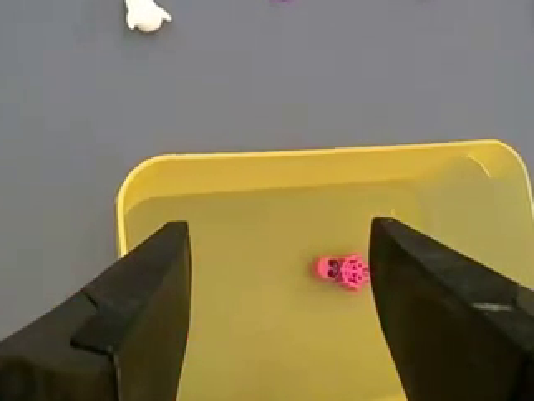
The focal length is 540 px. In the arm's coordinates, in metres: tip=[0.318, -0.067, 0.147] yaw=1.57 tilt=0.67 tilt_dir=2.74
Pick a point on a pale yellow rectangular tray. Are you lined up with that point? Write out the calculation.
Pale yellow rectangular tray: at (446, 196)
Spot straight below the gripper: (153, 281)
Gap right in the image: about 0.150 m
Gap up in the image: about 0.044 m
Image right, in the arm's axes = (cos(yaw), sin(yaw)) = (cos(1.57), sin(1.57)) = (0.001, 1.000)
Image up, in the arm's axes = (-sin(yaw), cos(yaw)) = (-1.000, 0.001)
Move = gap right * image right + gap up * image up = 0.150 * (0.001, 1.000) + 0.044 * (-1.000, 0.001) = (-0.044, 0.150) m
Target = tip + move = (0.318, -0.067) + (-0.044, 0.150) = (0.274, 0.083) m
Distance to move = sqrt((-0.044)^2 + 0.150^2) = 0.156 m
Lined up (within 0.02 m)? 0.156 >= 0.02, so no
